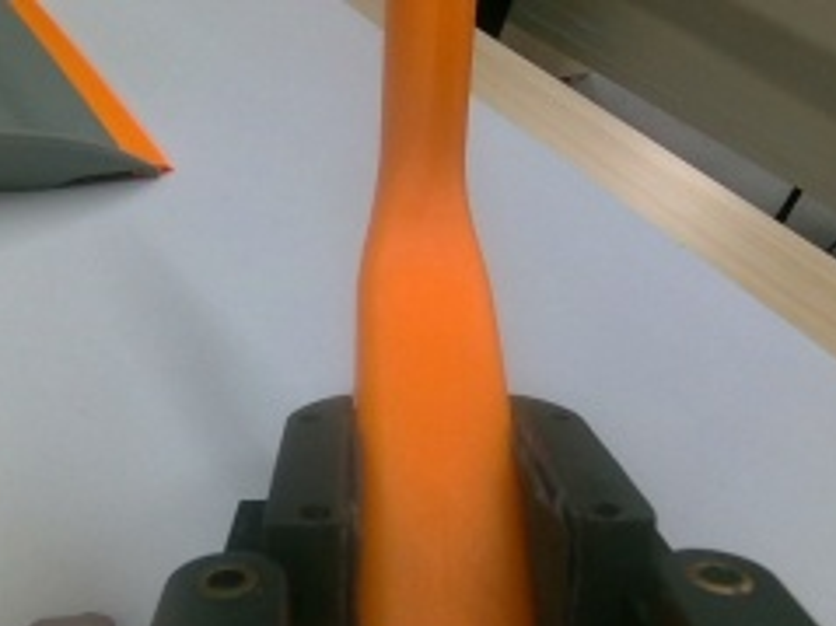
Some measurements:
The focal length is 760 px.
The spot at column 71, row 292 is 0mm above the work surface.
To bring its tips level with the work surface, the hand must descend 68mm.
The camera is 154mm above the work surface.
